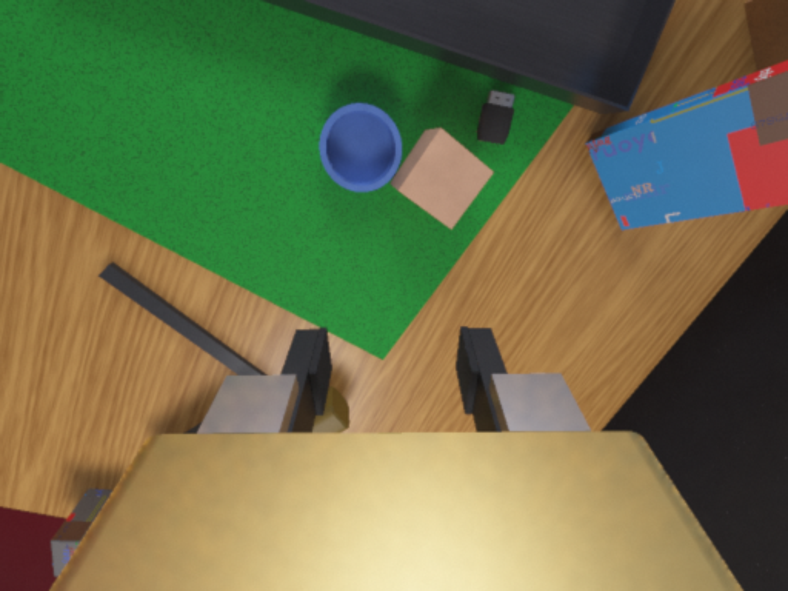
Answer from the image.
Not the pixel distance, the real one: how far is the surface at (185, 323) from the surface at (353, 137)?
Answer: 19.7 centimeters
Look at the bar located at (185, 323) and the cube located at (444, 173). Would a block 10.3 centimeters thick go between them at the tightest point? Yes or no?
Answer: yes
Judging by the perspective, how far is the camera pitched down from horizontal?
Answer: 66 degrees
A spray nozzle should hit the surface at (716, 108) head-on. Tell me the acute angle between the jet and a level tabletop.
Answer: 35 degrees
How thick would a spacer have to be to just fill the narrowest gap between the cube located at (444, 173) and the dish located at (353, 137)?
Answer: 0.4 centimeters
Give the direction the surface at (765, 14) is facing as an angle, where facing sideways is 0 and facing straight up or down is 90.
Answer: 0 degrees
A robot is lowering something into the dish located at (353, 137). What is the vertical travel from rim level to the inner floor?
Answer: 1.7 centimeters
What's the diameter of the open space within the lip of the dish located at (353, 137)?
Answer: 4.7 centimeters
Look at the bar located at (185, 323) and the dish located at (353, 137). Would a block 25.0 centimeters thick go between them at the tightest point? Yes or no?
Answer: no
